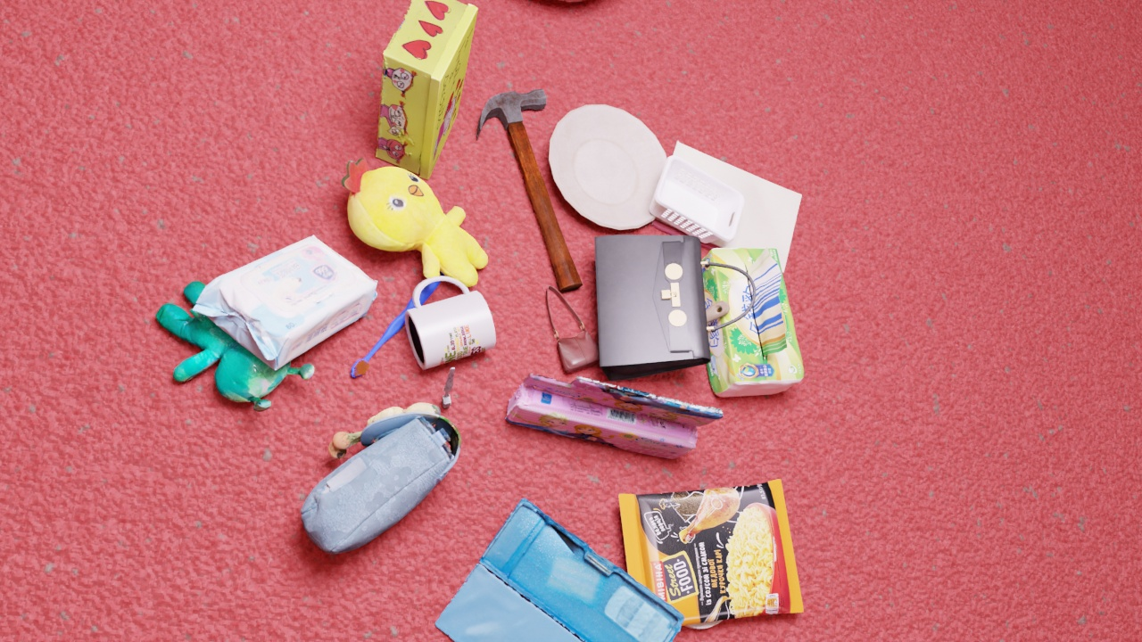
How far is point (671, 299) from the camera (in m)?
1.01
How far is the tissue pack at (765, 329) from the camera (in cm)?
107.4
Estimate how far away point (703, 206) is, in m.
1.11
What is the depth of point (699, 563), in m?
0.98
